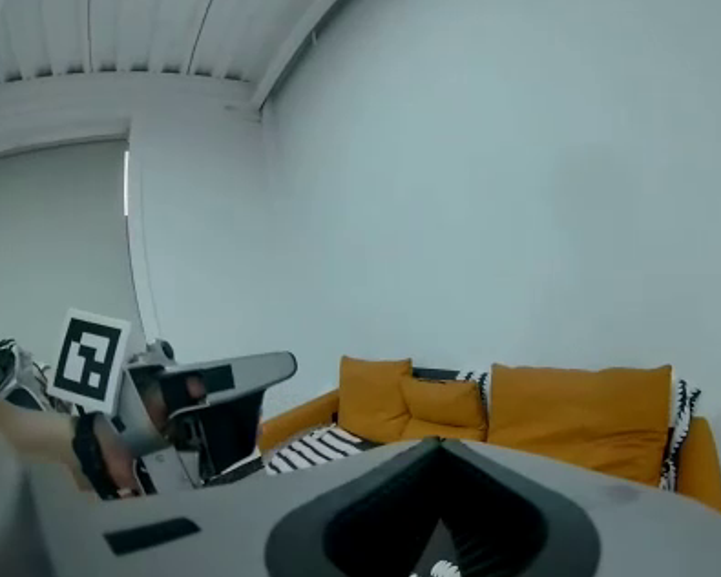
Estimate the true distance between the spot at pixel (659,101) and the spot at pixel (389,369).
[A] 234.8 cm
[B] 408.6 cm
[C] 77.5 cm
[D] 134.9 cm
Answer: [D] 134.9 cm
What is the distance between the camera and the spot at pixel (659,101)?
[A] 20.3 cm
[B] 11.1 cm
[C] 36.9 cm
[D] 6.1 cm
Answer: [C] 36.9 cm
Hey, which is nearer the camera, the spot at pixel (508,384) or the spot at pixel (418,358)?
[A] the spot at pixel (508,384)
[B] the spot at pixel (418,358)
Answer: [A] the spot at pixel (508,384)
Looking at this photo, what's the depth of the spot at pixel (375,265)?
[A] 134.3 cm
[B] 265.8 cm
Answer: [A] 134.3 cm
The spot at pixel (389,369) or the spot at pixel (603,251), which one's closer?
[A] the spot at pixel (603,251)
[B] the spot at pixel (389,369)
Answer: [A] the spot at pixel (603,251)
Checking: how far is the spot at pixel (380,274) from my camera right now?
[A] 132.0 cm
[B] 93.4 cm
[C] 66.1 cm
Answer: [A] 132.0 cm
